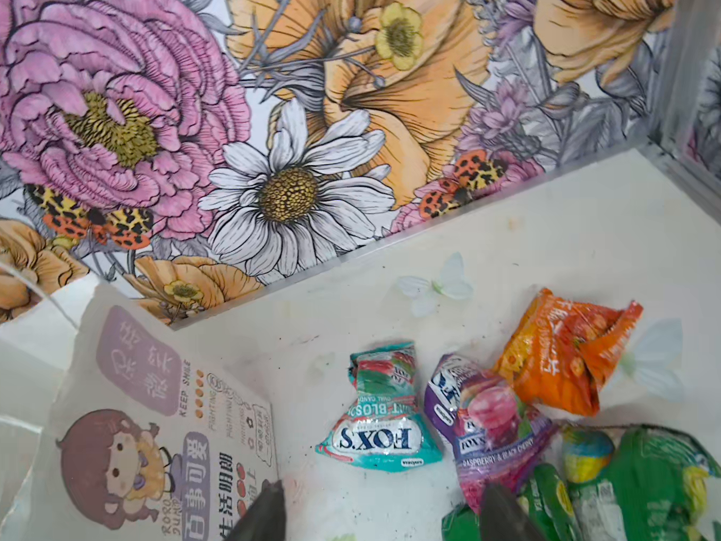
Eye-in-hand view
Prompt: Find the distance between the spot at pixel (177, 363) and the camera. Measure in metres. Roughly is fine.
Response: roughly 0.36 m

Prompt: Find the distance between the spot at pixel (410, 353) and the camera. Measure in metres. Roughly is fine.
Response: roughly 0.44 m

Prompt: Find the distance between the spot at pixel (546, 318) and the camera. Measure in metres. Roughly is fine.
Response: roughly 0.33 m

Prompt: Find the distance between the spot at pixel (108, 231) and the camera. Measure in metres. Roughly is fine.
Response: roughly 0.59 m

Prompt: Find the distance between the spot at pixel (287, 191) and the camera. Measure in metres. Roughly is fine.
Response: roughly 0.57 m

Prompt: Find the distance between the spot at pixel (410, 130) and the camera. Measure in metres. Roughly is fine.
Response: roughly 0.52 m

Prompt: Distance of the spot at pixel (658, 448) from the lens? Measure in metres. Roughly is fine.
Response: roughly 0.24 m

